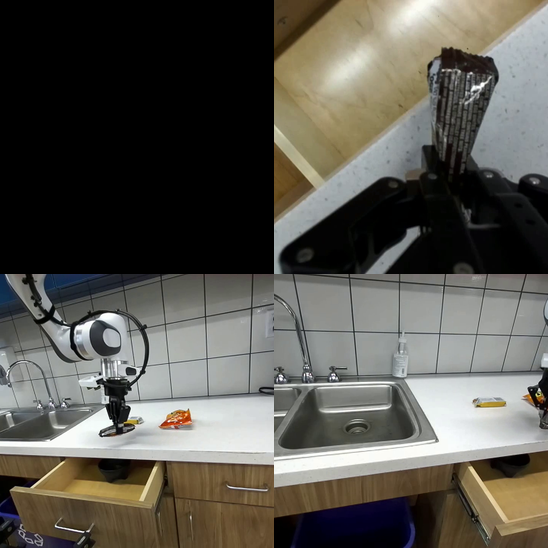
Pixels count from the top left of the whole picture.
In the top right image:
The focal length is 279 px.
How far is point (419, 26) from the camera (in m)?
0.34
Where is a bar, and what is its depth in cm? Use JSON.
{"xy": [463, 102], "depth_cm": 12.7}
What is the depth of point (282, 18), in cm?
29.9
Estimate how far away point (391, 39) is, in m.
0.34
